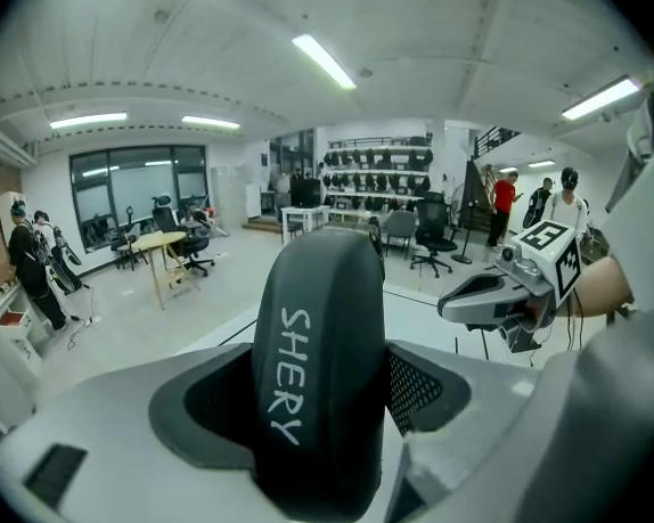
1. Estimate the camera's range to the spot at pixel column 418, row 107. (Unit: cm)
232.9cm
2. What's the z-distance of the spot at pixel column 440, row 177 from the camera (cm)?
276.9cm
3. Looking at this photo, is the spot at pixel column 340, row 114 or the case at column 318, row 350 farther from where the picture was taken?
the spot at pixel column 340, row 114
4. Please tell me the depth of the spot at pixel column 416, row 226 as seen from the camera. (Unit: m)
2.539m
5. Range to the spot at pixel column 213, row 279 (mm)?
2070mm
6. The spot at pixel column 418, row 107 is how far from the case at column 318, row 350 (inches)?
159.6in
